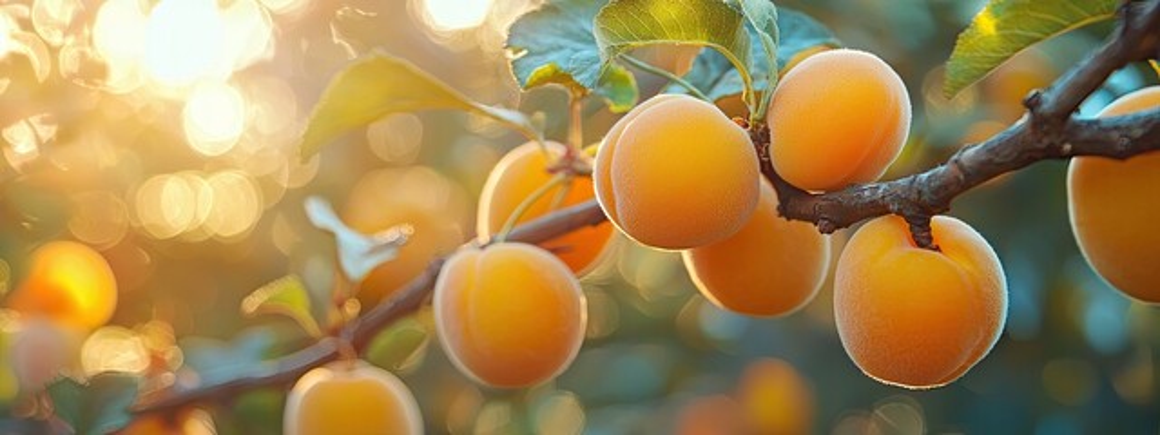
Prompt: Determine whether the apricot at column 918, row 301 is wider than 1 in. (yes/no)
Response: yes

Prompt: Of the green leaf at column 390, row 96 and the apricot at column 918, row 301, which has the smaller depth? Use a full sentence.
Response: In the depth comparison of the green leaf at column 390, row 96 and the apricot at column 918, row 301, the closer one is the apricot.

